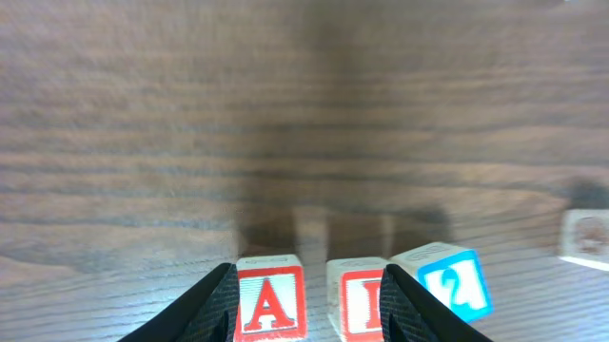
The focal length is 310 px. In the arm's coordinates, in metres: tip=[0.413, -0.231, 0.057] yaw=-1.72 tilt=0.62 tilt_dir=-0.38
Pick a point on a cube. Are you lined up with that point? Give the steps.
Cube: pixel (271, 316)
Where the gripper would land if it went straight down: (291, 263)
Gap right in the image: about -0.008 m
Gap up in the image: about -0.020 m
Image right, in the arm's axes = (cos(yaw), sin(yaw)) = (cos(-1.72), sin(-1.72)) = (-0.149, -0.989)
Image up, in the arm's axes = (-sin(yaw), cos(yaw)) = (0.989, -0.149)
Move = gap right * image right + gap up * image up = -0.008 * (-0.149, -0.989) + (-0.020) * (0.989, -0.149) = (-0.019, 0.011) m
New position = tip + move = (0.413, -0.231) + (-0.019, 0.011) = (0.394, -0.220) m
Distance to move = sqrt((-0.019)^2 + 0.011^2) = 0.022 m
Lined up (within 0.02 m)? 0.022 >= 0.02, so no
